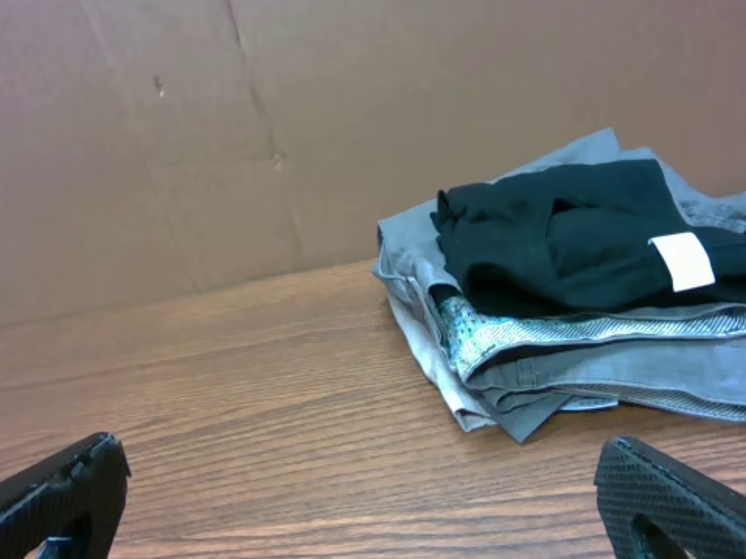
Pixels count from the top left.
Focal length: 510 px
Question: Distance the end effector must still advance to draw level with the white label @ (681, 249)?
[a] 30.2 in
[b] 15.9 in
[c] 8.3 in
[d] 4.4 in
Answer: c

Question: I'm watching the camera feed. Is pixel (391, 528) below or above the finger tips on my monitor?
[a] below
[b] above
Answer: a

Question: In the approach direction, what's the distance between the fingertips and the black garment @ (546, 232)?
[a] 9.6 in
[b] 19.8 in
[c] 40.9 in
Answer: a

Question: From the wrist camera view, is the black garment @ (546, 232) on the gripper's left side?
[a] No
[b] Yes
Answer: a

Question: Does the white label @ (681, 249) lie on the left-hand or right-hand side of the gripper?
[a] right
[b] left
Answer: a

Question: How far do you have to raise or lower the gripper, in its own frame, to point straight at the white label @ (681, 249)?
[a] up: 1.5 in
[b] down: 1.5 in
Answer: b

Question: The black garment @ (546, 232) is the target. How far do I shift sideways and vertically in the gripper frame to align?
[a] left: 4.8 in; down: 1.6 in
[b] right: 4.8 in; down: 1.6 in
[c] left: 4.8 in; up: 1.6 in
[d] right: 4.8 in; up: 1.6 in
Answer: b

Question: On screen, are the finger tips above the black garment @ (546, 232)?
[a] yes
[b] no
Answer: b

